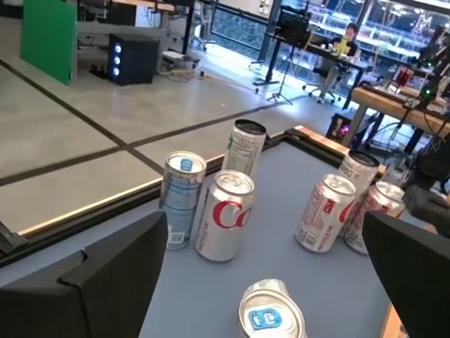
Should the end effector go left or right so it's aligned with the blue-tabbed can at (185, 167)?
left
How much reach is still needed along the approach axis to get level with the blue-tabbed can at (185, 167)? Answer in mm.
270 millimetres
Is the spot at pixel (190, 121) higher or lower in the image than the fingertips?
higher
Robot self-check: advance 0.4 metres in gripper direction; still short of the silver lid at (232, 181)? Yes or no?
no
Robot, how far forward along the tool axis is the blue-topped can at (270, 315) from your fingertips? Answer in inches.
3.3 inches
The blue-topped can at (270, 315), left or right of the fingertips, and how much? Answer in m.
right: 0.015 metres
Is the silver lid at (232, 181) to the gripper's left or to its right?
left
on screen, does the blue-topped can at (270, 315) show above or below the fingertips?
below
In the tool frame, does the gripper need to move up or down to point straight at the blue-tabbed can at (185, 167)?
down
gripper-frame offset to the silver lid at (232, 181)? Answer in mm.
left: 17 millimetres, down: 93 millimetres, forward: 278 millimetres
